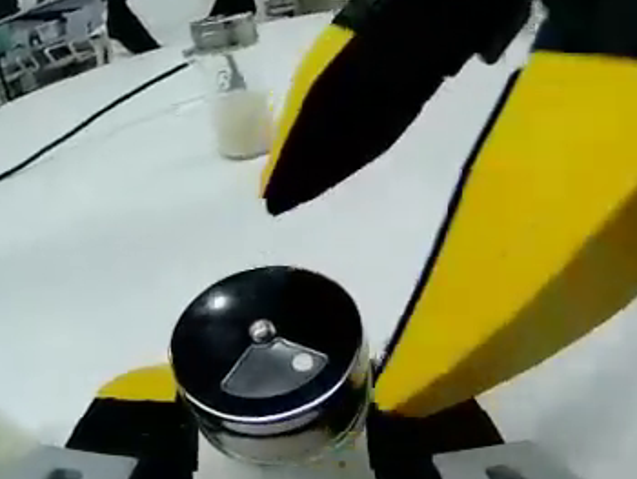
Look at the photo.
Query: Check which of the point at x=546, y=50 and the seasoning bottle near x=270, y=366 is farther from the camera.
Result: The seasoning bottle near x=270, y=366 is more distant.
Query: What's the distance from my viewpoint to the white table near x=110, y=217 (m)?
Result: I'd estimate 0.274 meters.
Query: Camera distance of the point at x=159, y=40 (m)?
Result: I'd say 0.956 meters.
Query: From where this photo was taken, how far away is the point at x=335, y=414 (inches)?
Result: The depth is 3.0 inches.
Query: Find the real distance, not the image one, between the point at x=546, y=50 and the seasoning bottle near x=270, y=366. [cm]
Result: They're about 7.1 centimeters apart.
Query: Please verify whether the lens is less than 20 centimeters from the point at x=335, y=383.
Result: yes
